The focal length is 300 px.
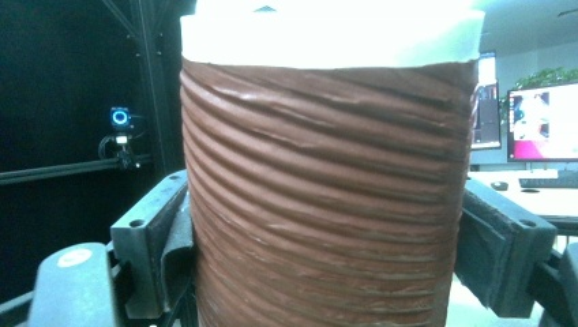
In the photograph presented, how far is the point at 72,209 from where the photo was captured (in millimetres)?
1221

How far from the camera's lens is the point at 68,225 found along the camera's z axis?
1.21 metres

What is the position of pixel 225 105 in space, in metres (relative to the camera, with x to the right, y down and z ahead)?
(-0.011, -0.010, 0.053)

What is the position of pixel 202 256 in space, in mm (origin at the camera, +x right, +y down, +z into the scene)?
(-20, 22, 68)

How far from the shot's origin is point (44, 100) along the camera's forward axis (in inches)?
44.80

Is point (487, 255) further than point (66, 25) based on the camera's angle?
No

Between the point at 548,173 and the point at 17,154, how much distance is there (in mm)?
2247

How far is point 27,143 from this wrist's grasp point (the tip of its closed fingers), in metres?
1.40

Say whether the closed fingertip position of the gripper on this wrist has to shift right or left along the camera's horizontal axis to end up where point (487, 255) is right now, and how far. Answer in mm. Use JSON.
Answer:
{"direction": "right", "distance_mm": 39}

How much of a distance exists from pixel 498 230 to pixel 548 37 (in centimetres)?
450.3

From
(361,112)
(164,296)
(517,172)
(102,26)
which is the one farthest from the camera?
(517,172)

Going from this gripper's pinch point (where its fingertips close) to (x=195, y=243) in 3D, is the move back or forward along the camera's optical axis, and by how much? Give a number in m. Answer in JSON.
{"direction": "back", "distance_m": 0.042}

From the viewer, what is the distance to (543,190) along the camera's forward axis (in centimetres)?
119.0

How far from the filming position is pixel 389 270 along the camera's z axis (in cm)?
5.8

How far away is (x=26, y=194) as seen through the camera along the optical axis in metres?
1.09

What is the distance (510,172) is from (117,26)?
6.684 ft

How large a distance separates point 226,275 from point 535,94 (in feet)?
5.74

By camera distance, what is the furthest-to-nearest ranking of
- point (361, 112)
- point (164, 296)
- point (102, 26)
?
point (102, 26)
point (164, 296)
point (361, 112)

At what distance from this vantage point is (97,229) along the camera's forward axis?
1298mm

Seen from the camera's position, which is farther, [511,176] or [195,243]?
[511,176]

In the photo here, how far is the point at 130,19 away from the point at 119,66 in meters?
0.22

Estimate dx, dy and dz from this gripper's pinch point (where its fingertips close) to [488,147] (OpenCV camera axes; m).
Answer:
(1.010, -0.087, 1.387)

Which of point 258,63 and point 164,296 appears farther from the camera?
point 164,296

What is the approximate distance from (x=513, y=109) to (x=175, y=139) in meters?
1.66

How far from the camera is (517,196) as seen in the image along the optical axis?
3.682 ft

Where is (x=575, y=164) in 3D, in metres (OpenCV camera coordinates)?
(1.322, 0.002, 1.357)

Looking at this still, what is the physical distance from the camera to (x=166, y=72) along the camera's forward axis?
1.47 m
